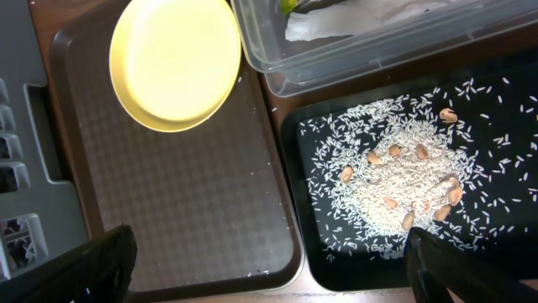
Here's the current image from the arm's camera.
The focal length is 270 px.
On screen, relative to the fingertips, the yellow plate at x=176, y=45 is higher.
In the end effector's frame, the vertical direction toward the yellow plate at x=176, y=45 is up.
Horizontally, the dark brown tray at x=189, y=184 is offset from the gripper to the left.
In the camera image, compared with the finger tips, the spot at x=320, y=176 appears higher.
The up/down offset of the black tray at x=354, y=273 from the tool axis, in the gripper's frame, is 17.2 cm down.
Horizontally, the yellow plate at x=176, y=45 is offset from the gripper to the left.
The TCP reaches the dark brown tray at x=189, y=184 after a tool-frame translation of 10.1 cm to the left, 11.5 cm down and 22.9 cm forward.
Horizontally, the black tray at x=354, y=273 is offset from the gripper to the right.
